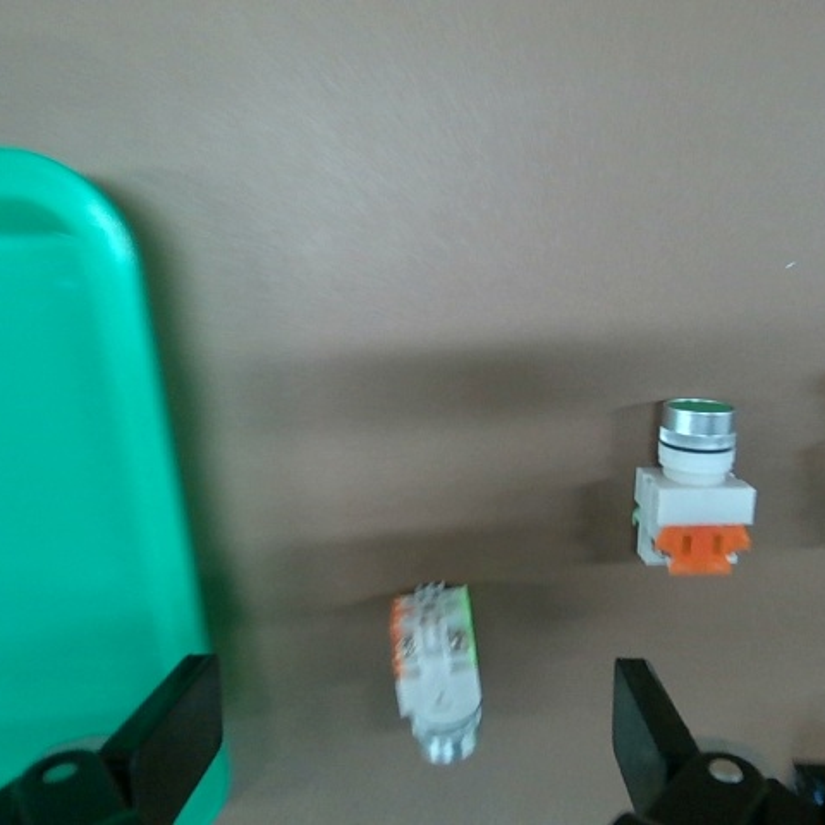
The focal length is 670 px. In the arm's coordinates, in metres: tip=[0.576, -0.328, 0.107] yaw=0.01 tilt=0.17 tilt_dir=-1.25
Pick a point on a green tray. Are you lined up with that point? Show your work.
Green tray: pixel (52, 597)
Where the gripper would land: (421, 504)
Gap right in the picture ≈ -0.153 m
Gap up in the picture ≈ -0.032 m
Picture right, in the arm's axes = (cos(yaw), sin(yaw)) = (cos(0.01), sin(0.01)) = (1.000, 0.010)
Picture up, in the arm's axes = (-sin(yaw), cos(yaw)) = (-0.010, 1.000)
Move = gap right × picture right + gap up × picture up = -0.153 × (1.000, 0.010) + (-0.032) × (-0.010, 1.000) = (-0.153, -0.034) m
New position = tip + move = (0.576, -0.328) + (-0.153, -0.034) = (0.423, -0.362) m
Length of the move = √((-0.153)² + (-0.034)²) = 0.157 m
Lined up (within 0.02 m)? 0.157 ≥ 0.02, so no
